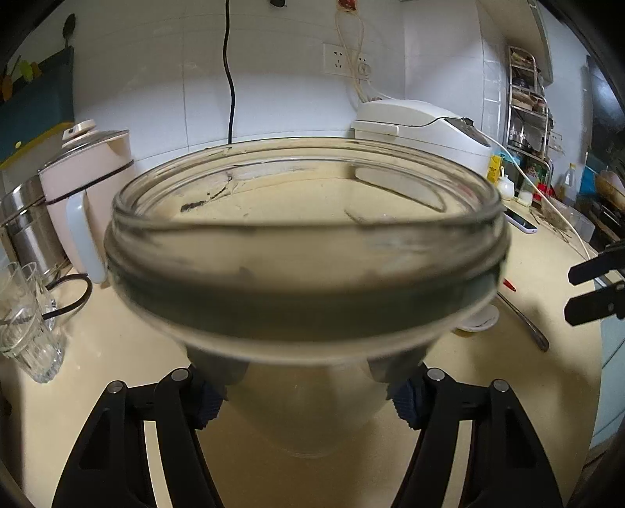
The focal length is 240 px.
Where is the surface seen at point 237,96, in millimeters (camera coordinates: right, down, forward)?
(-139, -342, 390)

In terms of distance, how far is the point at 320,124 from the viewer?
52.5cm

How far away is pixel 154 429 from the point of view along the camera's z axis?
0.115 m

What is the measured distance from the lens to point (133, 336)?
18.2cm

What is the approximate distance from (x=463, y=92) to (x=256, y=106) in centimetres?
57.7

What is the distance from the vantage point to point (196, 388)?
7.3 centimetres

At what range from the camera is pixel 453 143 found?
13.34 inches

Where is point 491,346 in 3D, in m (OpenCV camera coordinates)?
(0.178, 0.079, 0.169)

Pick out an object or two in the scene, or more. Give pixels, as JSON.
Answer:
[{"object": "tall clear glass", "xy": [309, 242]}]

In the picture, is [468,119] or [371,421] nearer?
[371,421]

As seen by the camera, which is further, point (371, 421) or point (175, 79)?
point (175, 79)

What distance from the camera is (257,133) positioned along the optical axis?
1.498ft

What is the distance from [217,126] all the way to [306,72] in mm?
246

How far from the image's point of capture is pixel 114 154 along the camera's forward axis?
0.218 metres

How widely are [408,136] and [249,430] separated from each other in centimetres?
50.7

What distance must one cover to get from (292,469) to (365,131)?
23.17 inches

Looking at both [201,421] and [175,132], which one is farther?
[175,132]

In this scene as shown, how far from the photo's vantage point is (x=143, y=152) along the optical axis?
34.5 cm
